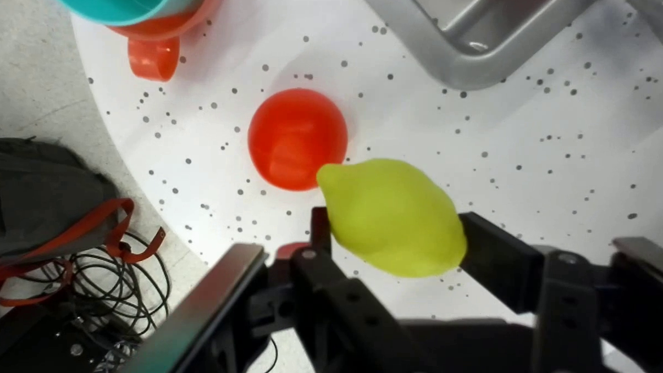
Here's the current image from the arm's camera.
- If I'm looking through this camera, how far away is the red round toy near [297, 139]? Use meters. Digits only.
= 0.172
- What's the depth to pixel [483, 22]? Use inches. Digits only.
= 7.3
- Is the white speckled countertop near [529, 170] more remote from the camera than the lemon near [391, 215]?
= Yep
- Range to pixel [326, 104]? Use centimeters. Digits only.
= 18.0
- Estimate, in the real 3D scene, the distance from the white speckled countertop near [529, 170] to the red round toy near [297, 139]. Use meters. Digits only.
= 0.122
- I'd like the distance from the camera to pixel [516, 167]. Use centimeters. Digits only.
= 20.8
